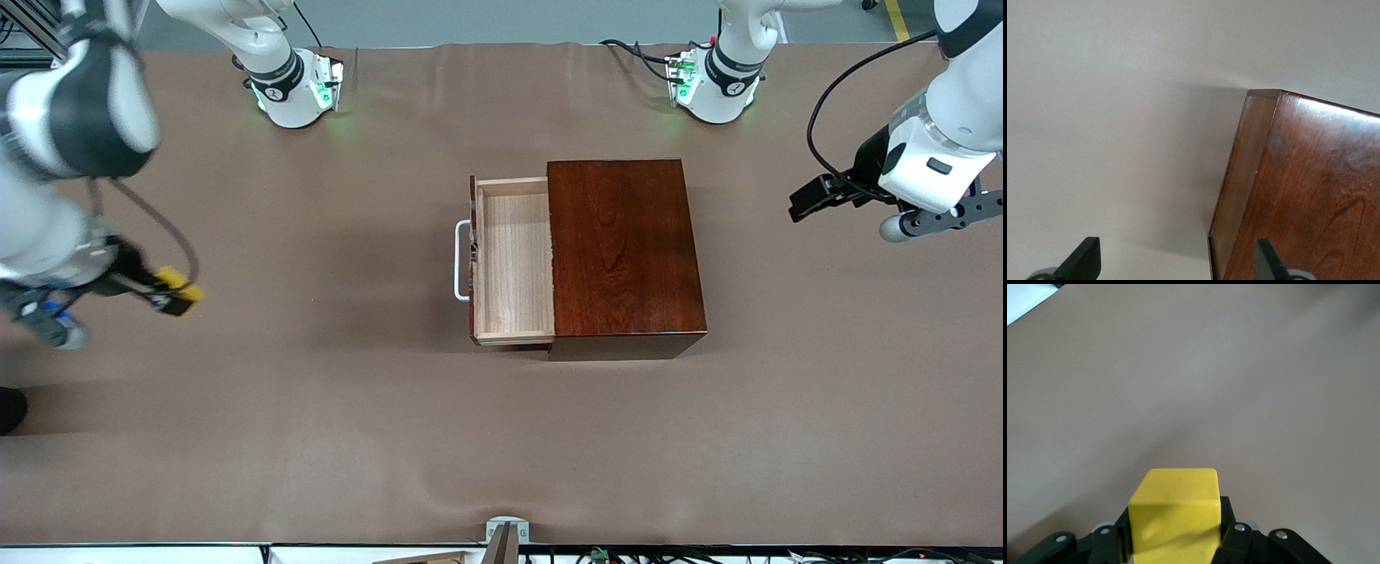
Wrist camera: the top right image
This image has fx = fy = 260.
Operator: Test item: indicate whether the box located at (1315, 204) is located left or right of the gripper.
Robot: Right
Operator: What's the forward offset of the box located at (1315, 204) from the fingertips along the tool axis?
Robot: 20.7 centimetres
